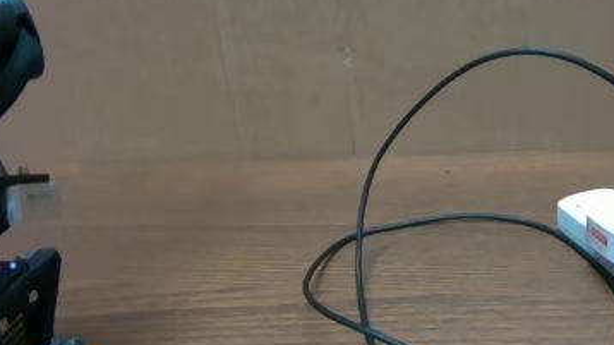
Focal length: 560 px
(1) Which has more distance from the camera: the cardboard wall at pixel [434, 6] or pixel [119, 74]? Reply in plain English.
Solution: Of pixel [119, 74] and the cardboard wall at pixel [434, 6], the camera is farther from pixel [119, 74].
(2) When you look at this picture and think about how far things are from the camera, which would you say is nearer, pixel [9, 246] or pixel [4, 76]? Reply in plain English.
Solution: Of pixel [4, 76] and pixel [9, 246], the one nearer the lens is pixel [4, 76].
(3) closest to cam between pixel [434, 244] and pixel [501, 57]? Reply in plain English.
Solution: Of pixel [434, 244] and pixel [501, 57], the shallower in depth is pixel [434, 244].
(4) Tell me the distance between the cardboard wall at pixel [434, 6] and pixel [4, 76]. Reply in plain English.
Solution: The Euclidean distance from the cardboard wall at pixel [434, 6] to pixel [4, 76] measures 0.402 meters.
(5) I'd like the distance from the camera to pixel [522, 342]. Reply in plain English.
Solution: From the lens, pixel [522, 342] is about 0.341 meters away.
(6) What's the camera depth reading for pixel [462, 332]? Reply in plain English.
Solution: Pixel [462, 332] sits 0.362 meters from the camera.
